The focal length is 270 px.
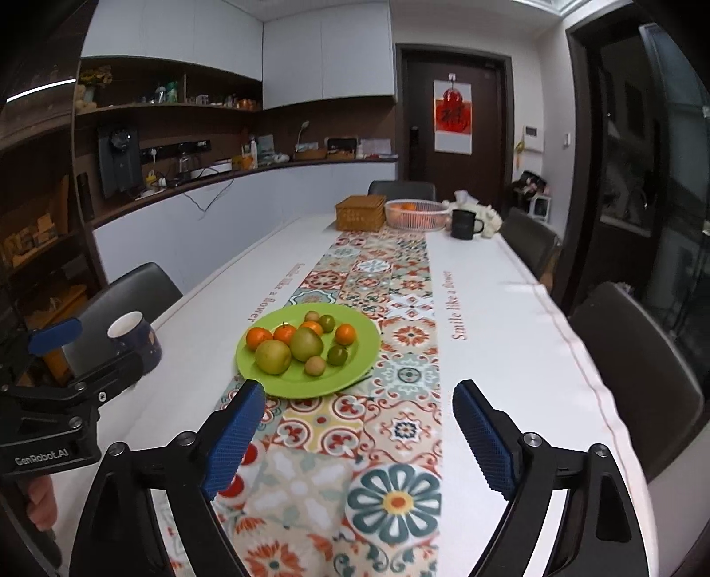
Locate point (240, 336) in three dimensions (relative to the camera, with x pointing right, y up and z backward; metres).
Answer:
(-0.211, -0.054, -0.454)

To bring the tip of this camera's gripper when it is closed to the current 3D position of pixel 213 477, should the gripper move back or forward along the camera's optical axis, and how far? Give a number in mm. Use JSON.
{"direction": "back", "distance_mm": 67}

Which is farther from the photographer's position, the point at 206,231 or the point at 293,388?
the point at 206,231

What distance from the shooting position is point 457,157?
80.48 inches

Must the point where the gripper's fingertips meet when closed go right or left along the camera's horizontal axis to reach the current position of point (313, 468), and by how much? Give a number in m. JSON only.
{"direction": "left", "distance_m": 0.049}

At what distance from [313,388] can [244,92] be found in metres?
2.49

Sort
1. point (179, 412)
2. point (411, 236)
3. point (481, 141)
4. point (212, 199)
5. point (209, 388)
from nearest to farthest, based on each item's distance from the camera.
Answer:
point (179, 412) → point (209, 388) → point (411, 236) → point (212, 199) → point (481, 141)

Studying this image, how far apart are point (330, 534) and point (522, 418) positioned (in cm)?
26.5

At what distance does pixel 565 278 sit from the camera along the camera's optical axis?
1590 millimetres

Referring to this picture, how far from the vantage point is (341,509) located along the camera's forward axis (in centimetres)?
21.1

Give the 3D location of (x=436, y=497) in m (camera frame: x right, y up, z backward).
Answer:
(0.077, -0.191, -0.216)

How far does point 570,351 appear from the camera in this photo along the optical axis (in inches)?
14.92

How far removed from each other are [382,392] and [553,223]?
2092 millimetres

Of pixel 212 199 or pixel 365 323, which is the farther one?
pixel 212 199

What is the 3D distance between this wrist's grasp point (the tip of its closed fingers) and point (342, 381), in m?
0.22

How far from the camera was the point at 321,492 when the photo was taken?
0.747 ft

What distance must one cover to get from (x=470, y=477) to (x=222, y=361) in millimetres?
388

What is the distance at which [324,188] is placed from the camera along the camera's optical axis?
195.5cm

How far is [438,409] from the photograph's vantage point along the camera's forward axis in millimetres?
315

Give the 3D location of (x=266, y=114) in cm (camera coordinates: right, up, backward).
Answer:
(-80.3, 165.4, -184.9)

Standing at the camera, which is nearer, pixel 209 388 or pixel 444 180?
pixel 209 388

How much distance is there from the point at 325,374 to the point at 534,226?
0.80 metres

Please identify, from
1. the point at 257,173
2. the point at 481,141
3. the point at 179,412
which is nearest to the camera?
the point at 179,412

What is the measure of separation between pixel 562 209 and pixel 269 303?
2.02 metres

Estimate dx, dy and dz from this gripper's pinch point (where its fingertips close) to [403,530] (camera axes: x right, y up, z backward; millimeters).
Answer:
(40, -172, -60)

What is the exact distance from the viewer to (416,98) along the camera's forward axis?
6.006 feet

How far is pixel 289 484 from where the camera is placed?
0.765ft
